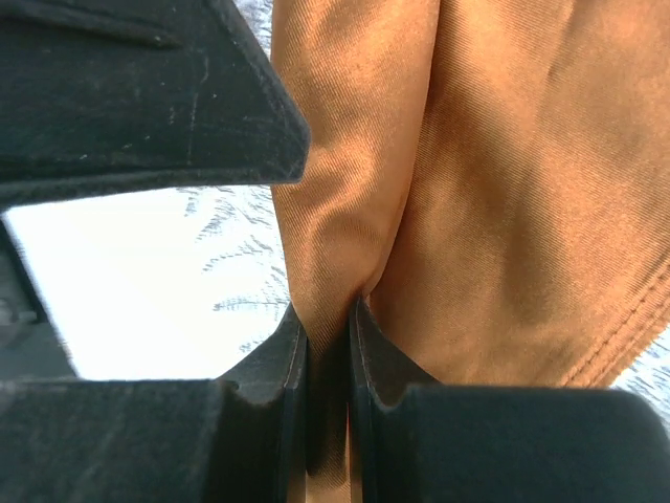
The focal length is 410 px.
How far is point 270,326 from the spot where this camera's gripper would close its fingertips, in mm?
41

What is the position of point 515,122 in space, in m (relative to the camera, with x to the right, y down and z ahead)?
(0.050, -0.037, 0.114)

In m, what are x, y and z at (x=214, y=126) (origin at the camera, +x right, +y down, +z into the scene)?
(-0.021, -0.023, 0.072)

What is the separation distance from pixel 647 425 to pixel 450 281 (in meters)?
0.10

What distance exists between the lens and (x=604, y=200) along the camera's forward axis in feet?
0.36

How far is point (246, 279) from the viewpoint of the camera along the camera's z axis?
0.591ft

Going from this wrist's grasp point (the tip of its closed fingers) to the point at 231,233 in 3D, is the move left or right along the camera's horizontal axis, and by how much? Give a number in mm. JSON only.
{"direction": "left", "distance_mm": 44}

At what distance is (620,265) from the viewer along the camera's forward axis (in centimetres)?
10.9

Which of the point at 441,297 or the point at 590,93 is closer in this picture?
the point at 590,93

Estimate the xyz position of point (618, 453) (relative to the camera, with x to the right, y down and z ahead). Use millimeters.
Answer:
(21, 15, 30)

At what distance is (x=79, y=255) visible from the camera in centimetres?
24.0

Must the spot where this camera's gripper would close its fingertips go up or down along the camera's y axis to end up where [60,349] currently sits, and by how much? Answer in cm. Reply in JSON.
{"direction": "down", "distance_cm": 4.3}

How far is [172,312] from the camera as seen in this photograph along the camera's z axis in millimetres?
208

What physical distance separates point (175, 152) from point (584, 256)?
105 mm

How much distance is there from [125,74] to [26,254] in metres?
0.27

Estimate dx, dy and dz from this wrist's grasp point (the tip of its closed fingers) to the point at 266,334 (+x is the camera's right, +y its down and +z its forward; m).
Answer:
(-0.029, 0.015, 0.031)

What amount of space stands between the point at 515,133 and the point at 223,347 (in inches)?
5.98

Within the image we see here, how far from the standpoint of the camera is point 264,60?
0.07 meters

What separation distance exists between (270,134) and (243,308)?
0.388 ft

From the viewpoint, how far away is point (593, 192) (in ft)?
0.36

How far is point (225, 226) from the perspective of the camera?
0.18 m

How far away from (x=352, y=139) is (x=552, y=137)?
5.5cm

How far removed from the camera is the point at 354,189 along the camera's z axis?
0.11m

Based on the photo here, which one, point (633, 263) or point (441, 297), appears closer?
point (633, 263)
